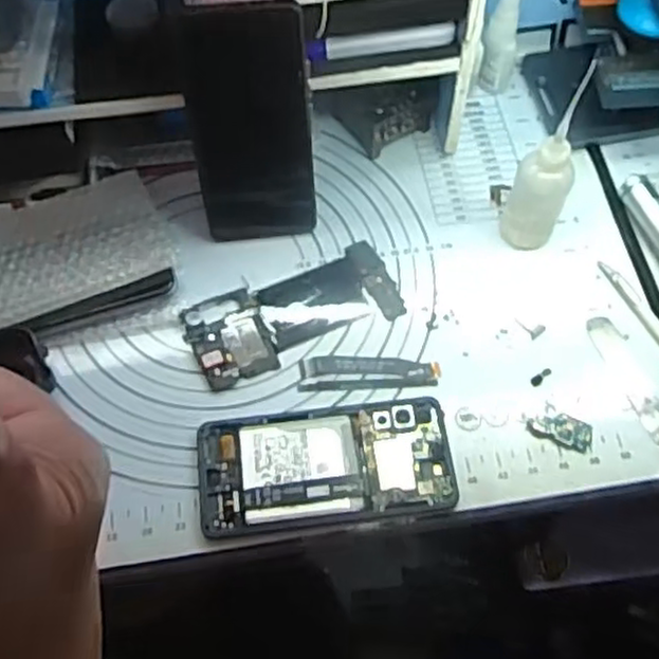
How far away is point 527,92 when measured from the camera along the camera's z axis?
0.610 m

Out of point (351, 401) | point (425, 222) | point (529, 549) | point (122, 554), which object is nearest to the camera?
point (122, 554)

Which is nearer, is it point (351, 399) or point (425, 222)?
point (351, 399)

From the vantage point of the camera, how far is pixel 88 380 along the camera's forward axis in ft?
1.626

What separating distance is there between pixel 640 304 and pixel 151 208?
34.4cm

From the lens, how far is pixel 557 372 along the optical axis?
0.497 meters

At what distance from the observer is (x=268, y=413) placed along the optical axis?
0.483 m

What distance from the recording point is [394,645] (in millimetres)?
896

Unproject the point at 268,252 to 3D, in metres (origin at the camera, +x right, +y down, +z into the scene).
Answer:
(-0.044, -0.055, 0.545)

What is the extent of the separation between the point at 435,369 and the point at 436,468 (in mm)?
69

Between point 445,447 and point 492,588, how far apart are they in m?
0.569

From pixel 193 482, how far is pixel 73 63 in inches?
11.27

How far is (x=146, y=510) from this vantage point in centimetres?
45.4

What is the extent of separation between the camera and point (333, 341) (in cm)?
50.8

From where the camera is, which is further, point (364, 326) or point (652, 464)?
point (364, 326)

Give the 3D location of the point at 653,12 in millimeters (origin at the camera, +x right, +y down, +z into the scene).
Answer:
(226, -222, 528)

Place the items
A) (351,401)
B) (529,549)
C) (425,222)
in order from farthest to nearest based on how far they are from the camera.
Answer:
1. (529,549)
2. (425,222)
3. (351,401)

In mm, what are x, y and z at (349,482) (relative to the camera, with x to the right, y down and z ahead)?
(12, 92, 453)

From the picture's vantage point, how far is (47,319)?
1.616 ft

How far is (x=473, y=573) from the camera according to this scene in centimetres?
91.8

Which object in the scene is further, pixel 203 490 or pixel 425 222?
pixel 425 222

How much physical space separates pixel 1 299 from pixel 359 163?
271 mm

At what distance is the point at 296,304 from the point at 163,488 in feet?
0.493
